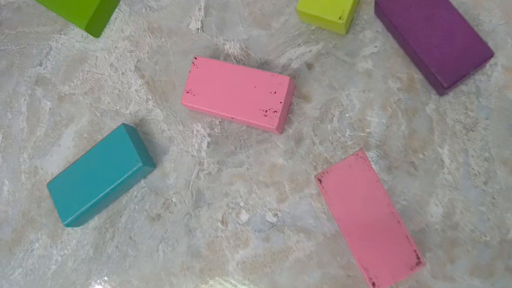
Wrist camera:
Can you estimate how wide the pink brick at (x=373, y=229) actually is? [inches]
Around 1.1 inches, I'd say.
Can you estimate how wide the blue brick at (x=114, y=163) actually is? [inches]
Around 1.3 inches, I'd say.
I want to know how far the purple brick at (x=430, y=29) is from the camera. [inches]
The depth is 7.9 inches.
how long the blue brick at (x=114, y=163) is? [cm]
6.4 centimeters or so.
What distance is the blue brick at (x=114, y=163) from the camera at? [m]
0.228 meters, roughly.
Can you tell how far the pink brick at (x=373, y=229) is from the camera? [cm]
Around 19.1 centimeters.
